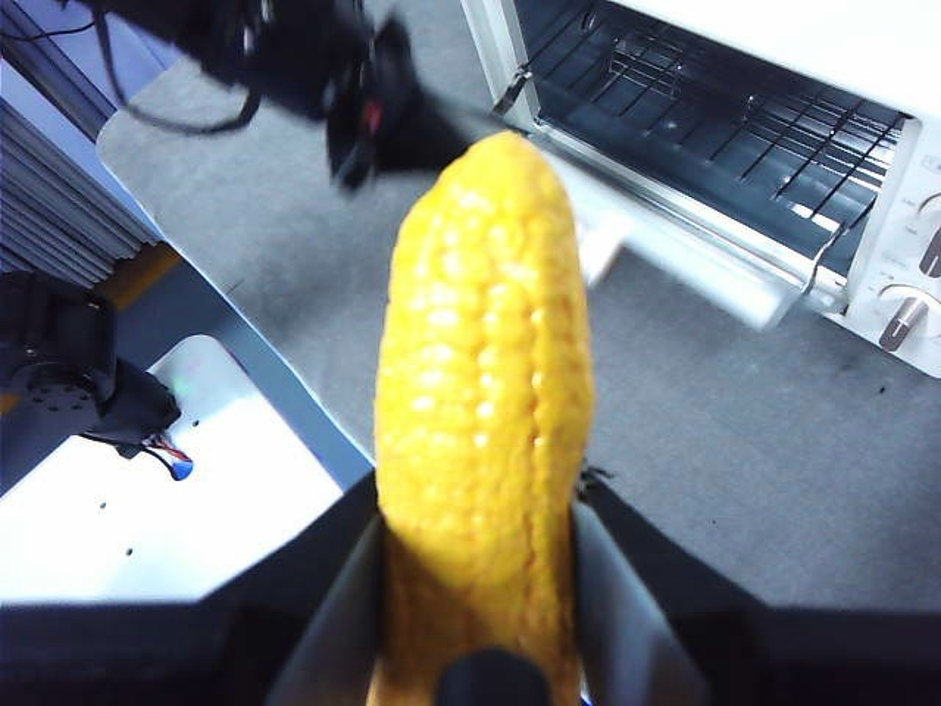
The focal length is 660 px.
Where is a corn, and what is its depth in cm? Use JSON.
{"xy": [485, 396], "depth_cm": 9.7}
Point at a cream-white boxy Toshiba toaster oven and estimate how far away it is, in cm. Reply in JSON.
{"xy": [753, 143], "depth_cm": 48.8}
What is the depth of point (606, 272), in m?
0.499
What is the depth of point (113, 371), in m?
0.460
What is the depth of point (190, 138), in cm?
70.0
